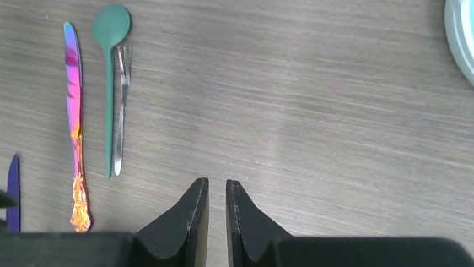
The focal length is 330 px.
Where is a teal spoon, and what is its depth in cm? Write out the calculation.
Position in the image: (111, 28)
Edge pixels: (112, 5), (112, 167)
Apparent size = 167 - 5 = 162 px
Real size ~ 16.4 cm
Distance = focal length * real size / apparent size = 330 * 16.4 / 162 = 33.4 cm
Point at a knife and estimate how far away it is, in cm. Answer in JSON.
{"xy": [81, 219], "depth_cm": 36.0}
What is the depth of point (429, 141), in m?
0.270
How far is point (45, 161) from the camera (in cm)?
37.0
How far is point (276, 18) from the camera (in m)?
0.292
